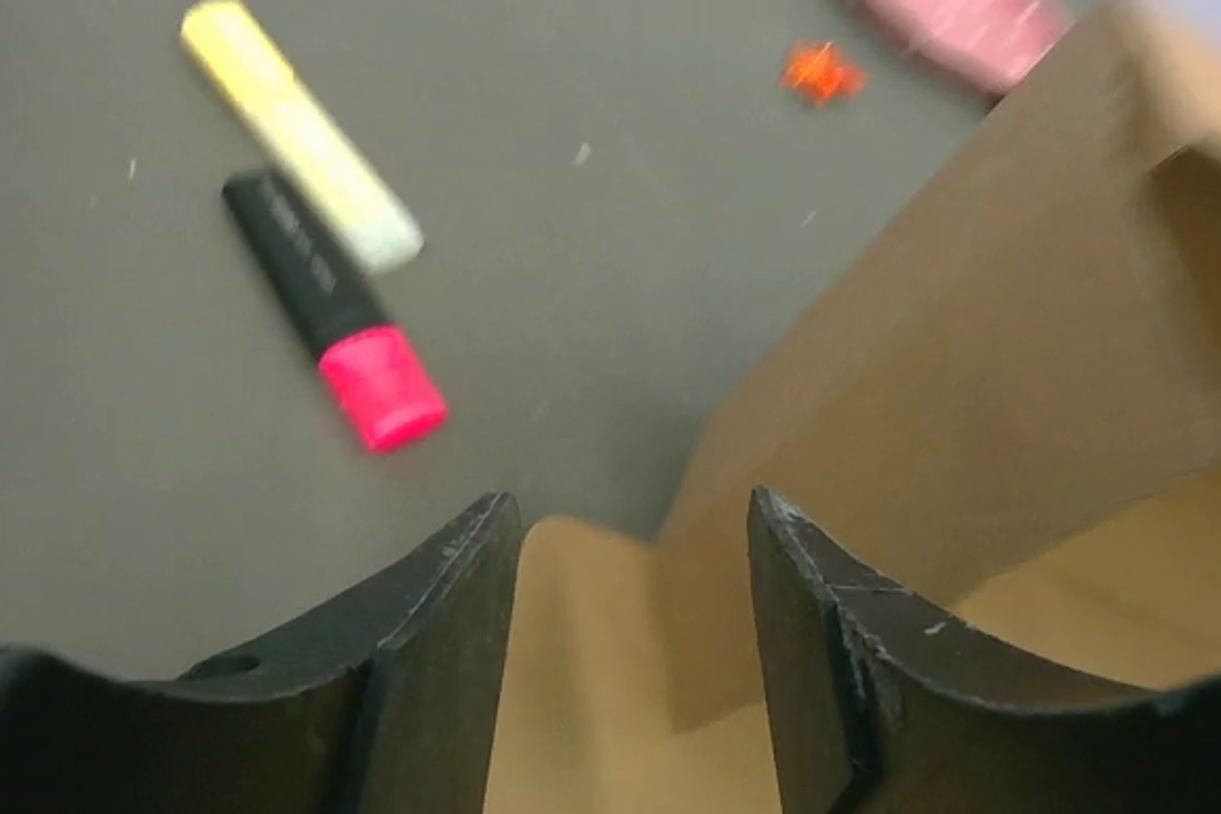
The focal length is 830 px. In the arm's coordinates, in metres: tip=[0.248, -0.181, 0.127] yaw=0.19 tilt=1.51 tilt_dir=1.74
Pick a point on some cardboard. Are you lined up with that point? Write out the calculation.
Cardboard: at (1032, 395)
Going straight down, the gripper lands at: (477, 678)
Gap right in the picture ≈ 0.048 m
Gap up in the picture ≈ 0.007 m
Picture right, in the arm's axes = (cos(yaw), sin(yaw)) = (cos(0.19), sin(0.19)) = (0.982, 0.189)
Picture up, in the arm's axes = (-sin(yaw), cos(yaw)) = (-0.189, 0.982)
Move = gap right × picture right + gap up × picture up = 0.048 × (0.982, 0.189) + 0.007 × (-0.189, 0.982) = (0.046, 0.016) m
Goal = tip + move = (0.248, -0.181) + (0.046, 0.016) = (0.294, -0.165) m
Length of the move = √(0.046² + 0.016²) = 0.049 m
Lined up (within 0.02 m)? 0.049 ≥ 0.02, so no
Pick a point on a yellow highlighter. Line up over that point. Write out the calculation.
Yellow highlighter: at (245, 66)
Going straight down, the gripper lands at: (477, 678)
Gap right in the picture ≈ -0.112 m
Gap up in the picture ≈ 0.186 m
Picture right, in the arm's axes = (cos(yaw), sin(yaw)) = (cos(0.19), sin(0.19)) = (0.982, 0.189)
Picture up, in the arm's axes = (-sin(yaw), cos(yaw)) = (-0.189, 0.982)
Move = gap right × picture right + gap up × picture up = -0.112 × (0.982, 0.189) + 0.186 × (-0.189, 0.982) = (-0.145, 0.161) m
Goal = tip + move = (0.248, -0.181) + (-0.145, 0.161) = (0.103, -0.020) m
Length of the move = √((-0.145)² + 0.161²) = 0.217 m
Lined up before the move (within 0.02 m)? 0.217 ≥ 0.02, so no
